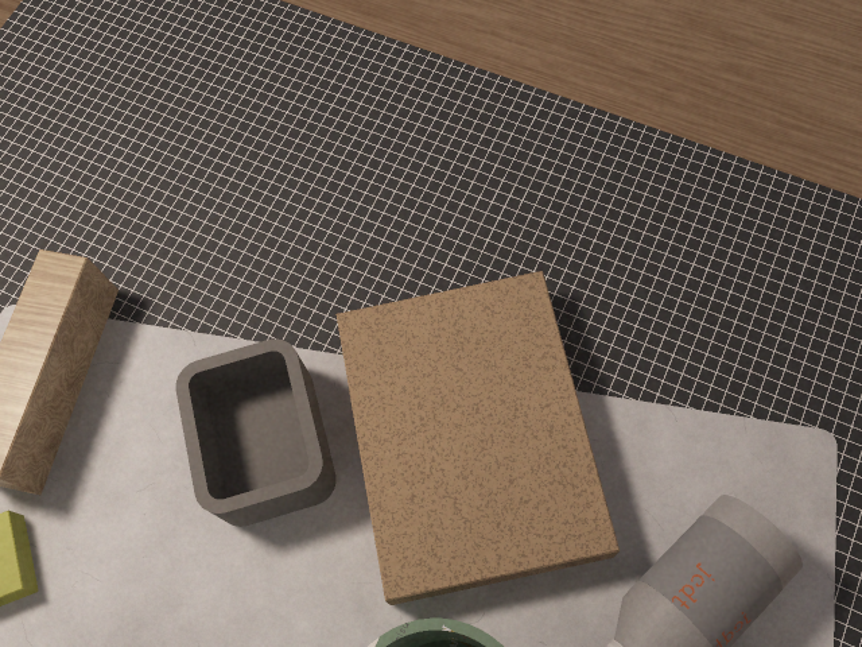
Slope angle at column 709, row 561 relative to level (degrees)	22
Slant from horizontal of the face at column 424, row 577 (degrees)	0
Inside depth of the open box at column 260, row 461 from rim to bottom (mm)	35
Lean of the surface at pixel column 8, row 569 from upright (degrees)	90
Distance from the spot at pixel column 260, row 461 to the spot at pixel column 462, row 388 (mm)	121
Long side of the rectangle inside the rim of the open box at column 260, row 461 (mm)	72
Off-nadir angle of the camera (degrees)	22
